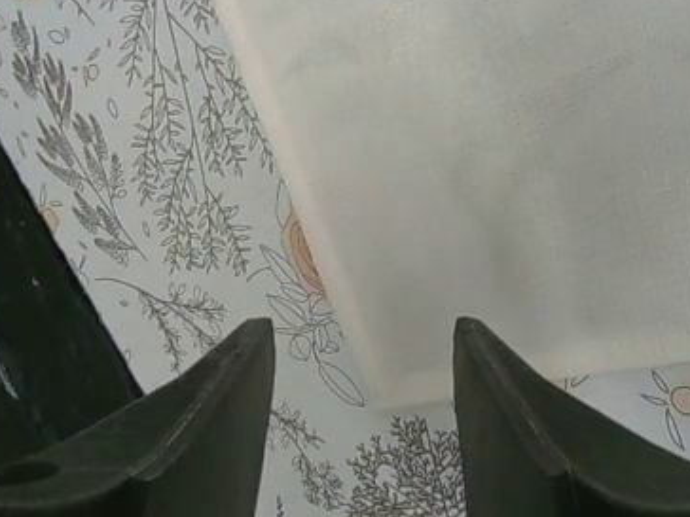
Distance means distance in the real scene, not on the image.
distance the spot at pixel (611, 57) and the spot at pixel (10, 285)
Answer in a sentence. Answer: The 3D distance between the spot at pixel (611, 57) and the spot at pixel (10, 285) comes to 268mm.
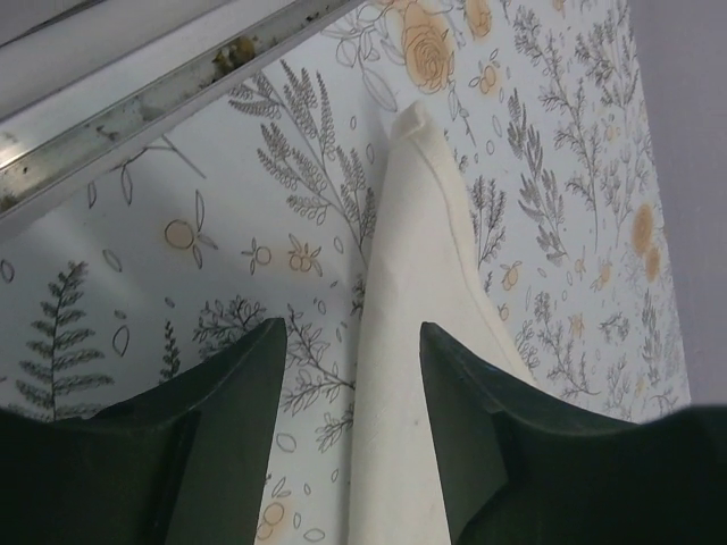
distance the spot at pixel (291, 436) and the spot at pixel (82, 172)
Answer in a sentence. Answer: The 3D distance between the spot at pixel (291, 436) and the spot at pixel (82, 172) comes to 109mm.
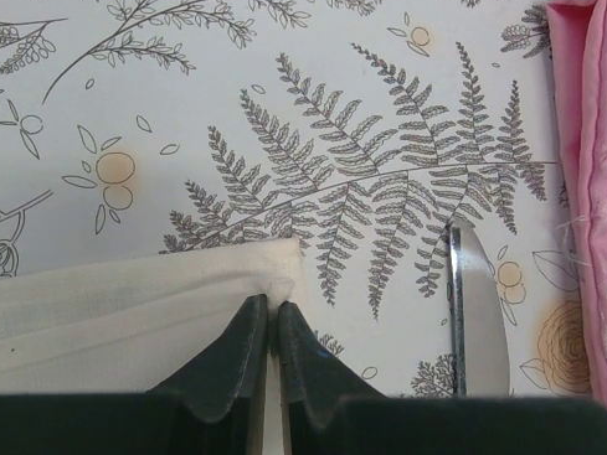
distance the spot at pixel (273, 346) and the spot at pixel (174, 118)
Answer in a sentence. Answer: The 3D distance between the spot at pixel (273, 346) and the spot at pixel (174, 118) comes to 86mm.
